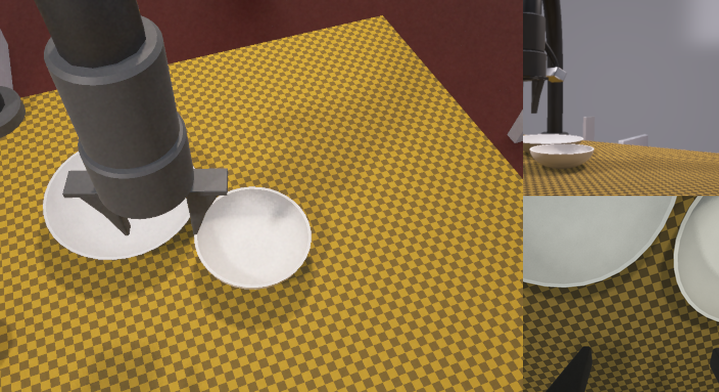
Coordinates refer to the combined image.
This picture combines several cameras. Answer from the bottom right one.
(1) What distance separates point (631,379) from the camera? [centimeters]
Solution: 24.6
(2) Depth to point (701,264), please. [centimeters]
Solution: 17.4
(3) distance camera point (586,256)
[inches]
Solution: 6.4
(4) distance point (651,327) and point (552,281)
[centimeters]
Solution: 11.3
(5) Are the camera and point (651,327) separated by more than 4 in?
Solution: yes
